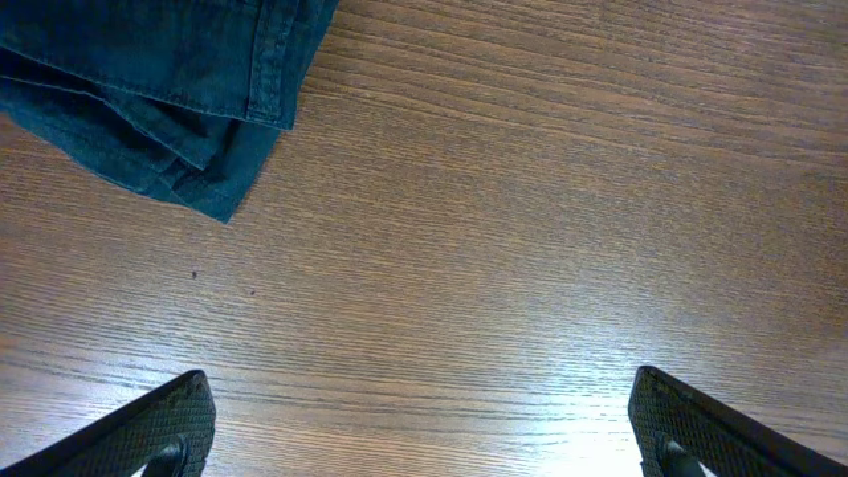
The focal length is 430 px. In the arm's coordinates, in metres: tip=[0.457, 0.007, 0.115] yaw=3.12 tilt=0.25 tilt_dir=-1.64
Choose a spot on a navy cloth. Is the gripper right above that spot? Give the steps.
Navy cloth: pixel (151, 84)
Where the gripper would land: (420, 257)
Offset right in the image ≈ -0.102 m
Offset up in the image ≈ 0.076 m
Image right, in the arm's axes = (cos(yaw), sin(yaw)) = (cos(3.12), sin(3.12)) = (-1.000, 0.022)
Image up, in the arm's axes = (-sin(yaw), cos(yaw)) = (-0.022, -1.000)
Move = offset right × image right + offset up × image up = -0.102 × (-1.000, 0.022) + 0.076 × (-0.022, -1.000) = (0.100, -0.078) m
Target = tip + move = (0.457, 0.007) + (0.100, -0.078) = (0.557, -0.071) m
Distance to move = √(0.100² + (-0.078)²) = 0.127 m
Lined up (within 0.02 m)? 0.127 ≥ 0.02, so no
